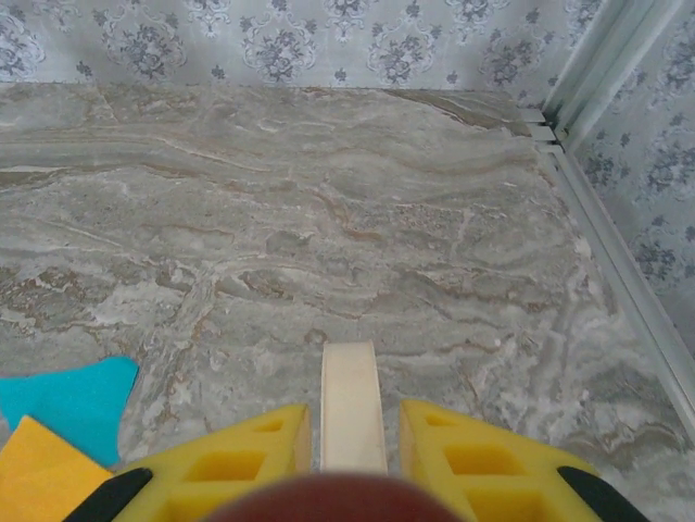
Taking depth into account, the pale wooden stick located at [350, 392] and the point at [583, 268] are 30.6 centimeters apart.
Taking depth into account, the point at [604, 128] and the point at [384, 322] are 31.9 centimeters apart.
Taking depth into account, the point at [55, 234] and the point at [33, 78] are 18.2 centimeters apart.
Taking depth into account, the point at [333, 106] and the point at [88, 137] are 21.6 centimeters apart.
Looking through the camera, the pale wooden stick located at [350, 392] is about 9.2 centimeters away.
Of the point at [55, 234] and the point at [604, 128], the shallower in depth is the point at [55, 234].
The range from the camera to the point at [333, 106] is 40.8 centimeters.
Relative to the camera, the point at [583, 268] sits at a depth of 33.4 centimeters.
